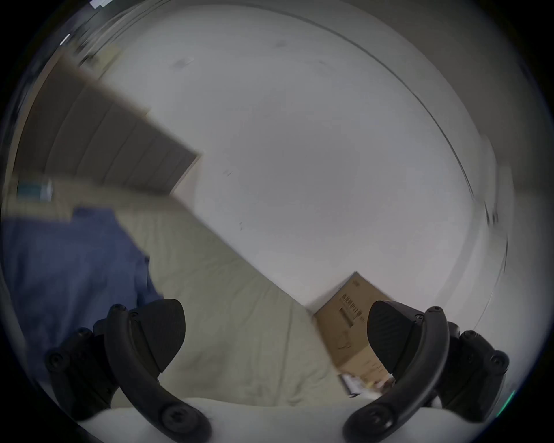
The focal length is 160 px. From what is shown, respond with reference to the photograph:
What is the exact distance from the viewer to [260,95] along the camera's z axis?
1.085 meters

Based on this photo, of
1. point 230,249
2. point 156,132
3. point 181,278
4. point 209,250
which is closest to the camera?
point 181,278

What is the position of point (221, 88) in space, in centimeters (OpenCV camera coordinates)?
(-48.6, -116.8, 106.0)

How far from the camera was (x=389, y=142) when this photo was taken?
3.782 ft

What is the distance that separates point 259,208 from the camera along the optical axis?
45.18 inches

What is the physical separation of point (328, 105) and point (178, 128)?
4.196ft

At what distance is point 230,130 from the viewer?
1.097 meters

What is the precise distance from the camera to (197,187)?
111.8cm

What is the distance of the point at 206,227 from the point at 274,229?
0.471 meters

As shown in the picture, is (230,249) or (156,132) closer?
(156,132)

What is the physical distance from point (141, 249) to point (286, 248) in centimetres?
92.3

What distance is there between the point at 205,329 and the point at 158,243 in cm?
35.0

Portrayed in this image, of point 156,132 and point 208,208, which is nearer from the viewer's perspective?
point 156,132

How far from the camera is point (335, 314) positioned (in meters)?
1.048

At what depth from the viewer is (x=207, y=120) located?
1.079 meters

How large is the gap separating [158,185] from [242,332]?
3.103 feet

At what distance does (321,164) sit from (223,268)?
969 millimetres

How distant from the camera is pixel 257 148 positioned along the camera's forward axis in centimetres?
111.7

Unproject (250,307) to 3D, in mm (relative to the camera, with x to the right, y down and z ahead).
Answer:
(-121, 382, 666)

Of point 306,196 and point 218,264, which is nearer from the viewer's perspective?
point 218,264

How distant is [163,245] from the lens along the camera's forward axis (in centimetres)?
52.0

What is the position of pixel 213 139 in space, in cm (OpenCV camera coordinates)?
(-49.1, -63.9, 109.5)

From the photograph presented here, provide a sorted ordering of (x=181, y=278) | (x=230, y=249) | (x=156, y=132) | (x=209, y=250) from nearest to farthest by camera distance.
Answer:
1. (x=181, y=278)
2. (x=156, y=132)
3. (x=209, y=250)
4. (x=230, y=249)
